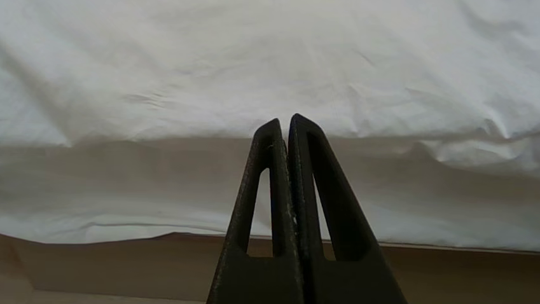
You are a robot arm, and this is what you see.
Please tell me the depth of pixel x=41, y=250 as seen from the camera.

about 715 mm

Looking at this photo, would you say pixel x=488, y=63 is nearer to the camera than pixel x=198, y=172?

yes

How far is pixel x=130, y=207 from me, looking through this camera?

about 538 mm

Pixel x=477, y=95 is it farther from camera than pixel x=161, y=153?

no

Say whether pixel x=483, y=189 is located less than 800 mm from the camera that shot this.

yes

Give an estimate of the distance between pixel x=161, y=153 and pixel x=483, y=189.

about 390 mm

